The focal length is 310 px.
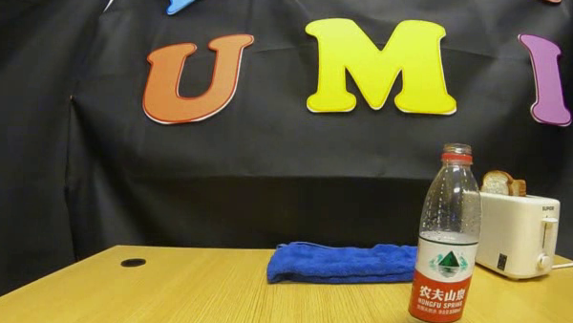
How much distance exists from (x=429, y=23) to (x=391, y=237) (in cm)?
62.3

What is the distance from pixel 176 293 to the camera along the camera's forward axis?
0.377 meters

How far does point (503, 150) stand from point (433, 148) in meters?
0.182

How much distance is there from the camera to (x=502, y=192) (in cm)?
47.1

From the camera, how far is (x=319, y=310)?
0.331 meters

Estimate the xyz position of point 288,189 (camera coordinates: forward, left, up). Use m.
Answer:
(0.649, -0.005, -0.068)

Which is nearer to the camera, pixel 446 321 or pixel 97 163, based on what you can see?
pixel 446 321

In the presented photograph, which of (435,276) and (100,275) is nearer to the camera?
(435,276)

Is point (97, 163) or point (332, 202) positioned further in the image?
point (97, 163)

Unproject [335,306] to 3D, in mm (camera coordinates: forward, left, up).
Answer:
(343, -62, -207)

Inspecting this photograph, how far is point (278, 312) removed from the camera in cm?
32.4

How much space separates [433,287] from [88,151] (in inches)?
35.25

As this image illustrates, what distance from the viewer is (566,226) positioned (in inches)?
20.69

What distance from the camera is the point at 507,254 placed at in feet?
1.259

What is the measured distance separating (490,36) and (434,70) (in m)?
0.235

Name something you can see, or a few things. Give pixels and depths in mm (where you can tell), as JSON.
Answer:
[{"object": "clear water bottle", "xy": [445, 249]}, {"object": "folded blue cloth", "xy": [340, 262], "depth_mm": 470}]

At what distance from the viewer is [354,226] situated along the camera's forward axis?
24.59 inches

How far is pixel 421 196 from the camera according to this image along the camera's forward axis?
0.605 metres
